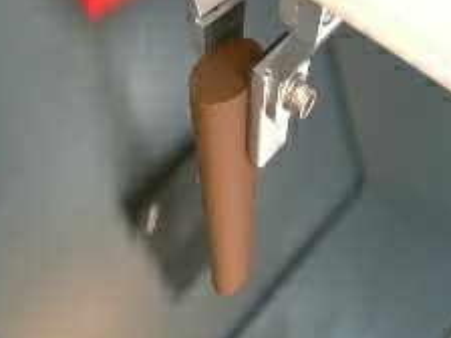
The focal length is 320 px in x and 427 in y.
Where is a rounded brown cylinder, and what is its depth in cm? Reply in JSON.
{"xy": [218, 85], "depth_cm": 12.8}
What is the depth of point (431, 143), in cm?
45.9
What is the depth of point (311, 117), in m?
0.46
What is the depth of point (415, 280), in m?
0.48
